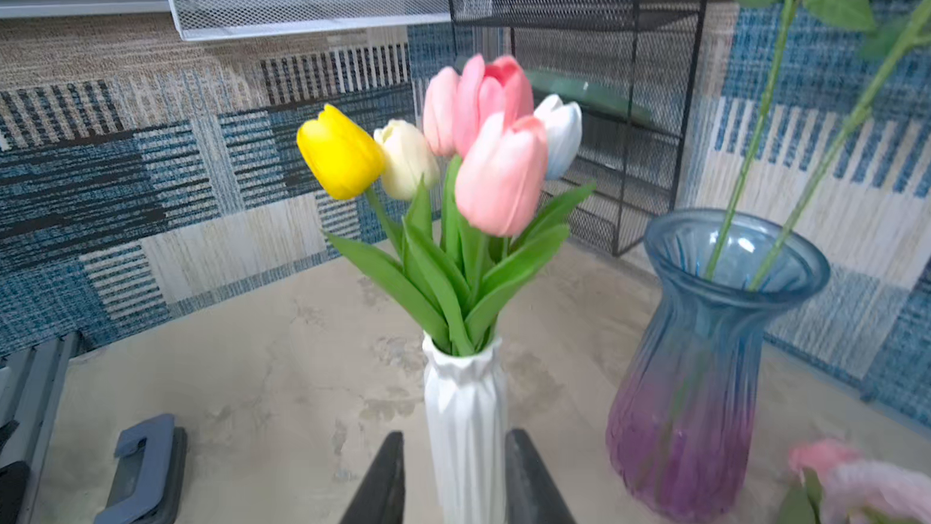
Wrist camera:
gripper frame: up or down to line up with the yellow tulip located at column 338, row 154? Up.
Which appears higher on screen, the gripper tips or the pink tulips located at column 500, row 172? The pink tulips located at column 500, row 172.
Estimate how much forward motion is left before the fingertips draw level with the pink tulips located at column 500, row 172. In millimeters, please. Approx. 80 mm.
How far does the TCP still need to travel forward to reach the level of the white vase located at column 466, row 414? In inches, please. Approx. 4.8 in.
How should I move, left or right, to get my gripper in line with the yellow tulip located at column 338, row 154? Left.
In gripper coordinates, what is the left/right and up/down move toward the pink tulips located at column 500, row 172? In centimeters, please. Right 1.5 cm; up 3.9 cm.
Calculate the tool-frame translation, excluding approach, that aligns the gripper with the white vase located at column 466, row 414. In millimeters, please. Right 5 mm; down 129 mm.
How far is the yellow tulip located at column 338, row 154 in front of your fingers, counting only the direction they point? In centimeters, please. Approx. 13.1 cm.
